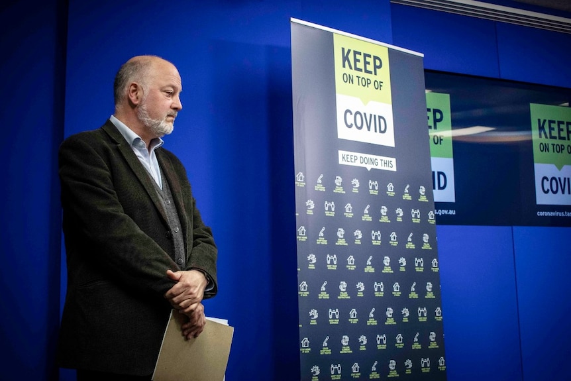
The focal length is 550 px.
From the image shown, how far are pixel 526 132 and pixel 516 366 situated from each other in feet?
6.69

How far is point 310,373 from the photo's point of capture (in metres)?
3.04

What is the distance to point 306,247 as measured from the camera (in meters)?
3.16

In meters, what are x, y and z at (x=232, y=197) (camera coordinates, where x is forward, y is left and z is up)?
(3.58, 0.34, -0.04)

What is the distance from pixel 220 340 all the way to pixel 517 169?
3.72m

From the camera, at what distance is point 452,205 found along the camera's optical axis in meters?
4.58

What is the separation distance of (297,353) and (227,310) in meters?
0.55

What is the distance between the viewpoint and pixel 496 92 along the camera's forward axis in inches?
195

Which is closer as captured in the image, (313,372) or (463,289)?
(313,372)

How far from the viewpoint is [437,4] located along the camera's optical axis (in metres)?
4.75

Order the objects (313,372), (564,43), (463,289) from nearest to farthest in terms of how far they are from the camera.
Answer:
(313,372), (463,289), (564,43)

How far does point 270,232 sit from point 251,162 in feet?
1.57

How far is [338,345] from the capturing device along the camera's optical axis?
10.3 feet

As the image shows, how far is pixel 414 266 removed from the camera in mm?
3553

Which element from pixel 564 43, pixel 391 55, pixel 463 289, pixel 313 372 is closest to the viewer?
pixel 313 372

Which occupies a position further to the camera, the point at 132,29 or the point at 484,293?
the point at 484,293

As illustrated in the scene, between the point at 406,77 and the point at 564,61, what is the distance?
95.2 inches

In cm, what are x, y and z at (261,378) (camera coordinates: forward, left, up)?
(346, 15, -118)

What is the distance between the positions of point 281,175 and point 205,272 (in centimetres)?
180

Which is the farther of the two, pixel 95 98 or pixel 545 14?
pixel 545 14

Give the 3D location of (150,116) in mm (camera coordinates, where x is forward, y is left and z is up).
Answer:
(2154, 528, 286)

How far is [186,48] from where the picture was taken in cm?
359

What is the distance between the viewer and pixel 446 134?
468 centimetres
